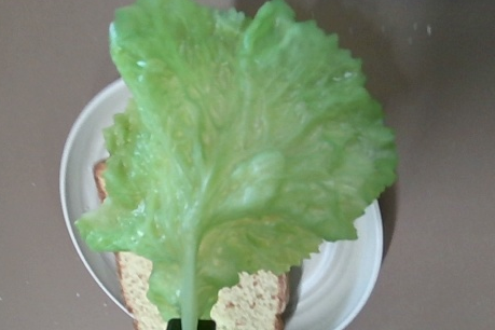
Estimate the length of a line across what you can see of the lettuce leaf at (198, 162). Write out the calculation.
Physical size ~ 12.7 cm
Endpoints: (113, 251), (325, 32)
Size in pixels = sqrt((325 - 113)**2 + (251 - 32)**2) = 305 px
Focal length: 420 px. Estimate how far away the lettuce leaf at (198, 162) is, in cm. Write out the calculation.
Distance from the camera = focal length * physical size / size in pixels = 420 * 12.7 / 305 = 17.5 cm
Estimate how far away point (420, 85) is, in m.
0.201
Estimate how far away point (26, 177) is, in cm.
31.3
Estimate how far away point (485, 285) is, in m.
0.234
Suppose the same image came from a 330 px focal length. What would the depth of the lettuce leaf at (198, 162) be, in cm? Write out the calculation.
Distance from the camera = focal length * physical size / size in pixels = 330 * 12.7 / 305 = 13.7 cm
